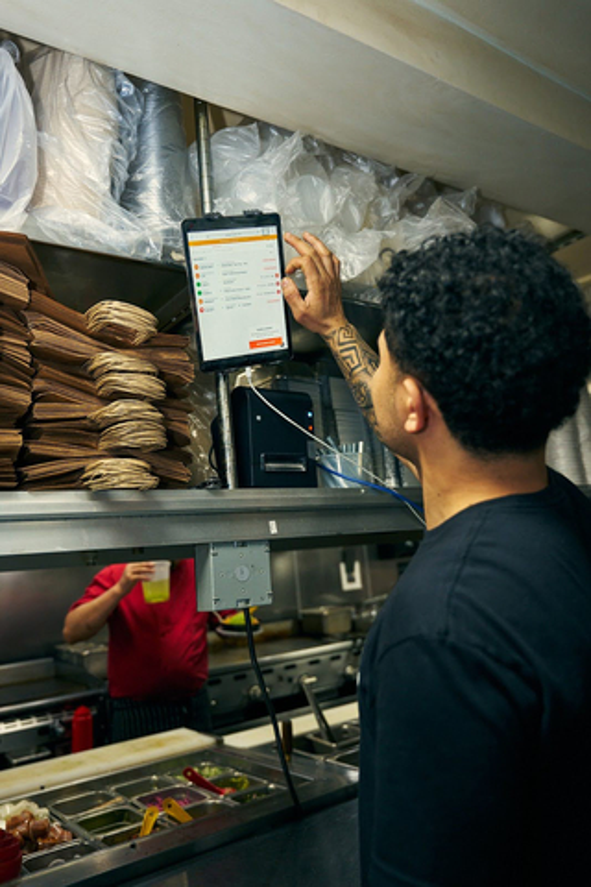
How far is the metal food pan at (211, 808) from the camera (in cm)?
175.5
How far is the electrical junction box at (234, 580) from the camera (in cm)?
142.0
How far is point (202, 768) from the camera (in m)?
2.06
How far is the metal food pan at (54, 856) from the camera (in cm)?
151.0
